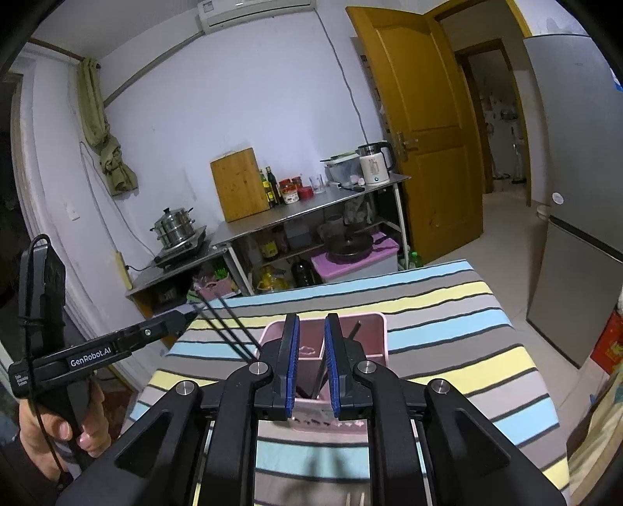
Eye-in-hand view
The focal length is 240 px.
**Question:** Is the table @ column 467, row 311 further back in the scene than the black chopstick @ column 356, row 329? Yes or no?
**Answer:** Yes

